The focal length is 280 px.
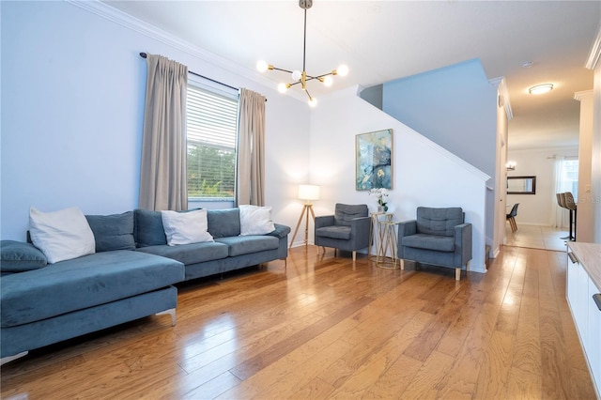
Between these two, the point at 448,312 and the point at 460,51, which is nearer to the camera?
the point at 448,312

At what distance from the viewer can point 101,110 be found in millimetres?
3029

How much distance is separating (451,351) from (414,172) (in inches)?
121

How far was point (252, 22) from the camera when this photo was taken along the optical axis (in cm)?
324

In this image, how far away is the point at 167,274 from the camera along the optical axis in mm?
2209

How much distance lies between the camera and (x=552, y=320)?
2.29m

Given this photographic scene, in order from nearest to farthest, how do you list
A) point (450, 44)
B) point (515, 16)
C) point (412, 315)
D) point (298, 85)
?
point (412, 315) → point (515, 16) → point (450, 44) → point (298, 85)

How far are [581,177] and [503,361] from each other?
17.7ft

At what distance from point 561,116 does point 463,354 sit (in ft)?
25.0

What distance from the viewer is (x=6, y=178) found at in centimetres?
246

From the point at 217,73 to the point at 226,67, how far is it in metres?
0.20

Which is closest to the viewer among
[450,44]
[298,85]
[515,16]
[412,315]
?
[412,315]

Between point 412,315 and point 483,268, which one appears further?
point 483,268

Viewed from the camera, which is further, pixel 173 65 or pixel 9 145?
pixel 173 65

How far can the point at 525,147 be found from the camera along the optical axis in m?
10.0

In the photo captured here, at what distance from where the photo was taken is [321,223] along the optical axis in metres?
4.75

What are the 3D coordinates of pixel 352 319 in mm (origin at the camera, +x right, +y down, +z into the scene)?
(435, 998, 2309)

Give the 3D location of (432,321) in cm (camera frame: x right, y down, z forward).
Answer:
(108, 100, 228)

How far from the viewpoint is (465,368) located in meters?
1.67

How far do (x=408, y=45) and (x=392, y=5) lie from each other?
38.3 inches

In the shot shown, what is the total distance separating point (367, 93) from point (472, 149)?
2.44 meters

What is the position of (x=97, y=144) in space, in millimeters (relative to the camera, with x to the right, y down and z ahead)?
(-2204, -606, 3002)

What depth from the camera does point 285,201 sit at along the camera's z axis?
5.22m
